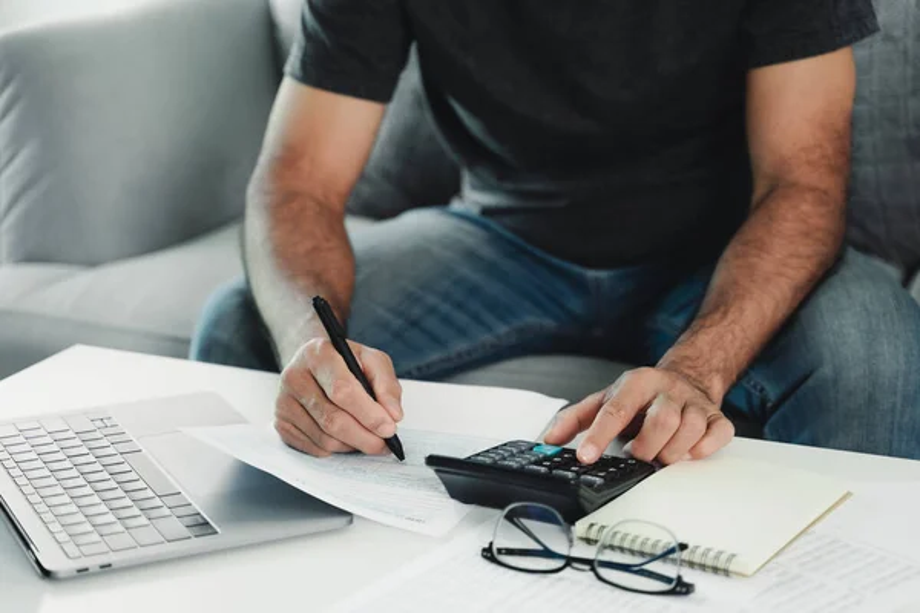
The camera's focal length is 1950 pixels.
Does the width of the eyeglass lens at pixel x=638, y=557 exceed 0.1 m?
no

Need the black pen's length. Answer in meters.
0.13 m

What would the eyeglasses measure tip to tip (meters)?
0.13 m

I'd like to know the distance between the black pen at pixel x=350, y=360 and the calculator at pixel x=538, y=477. Answer in meters.
0.21 m

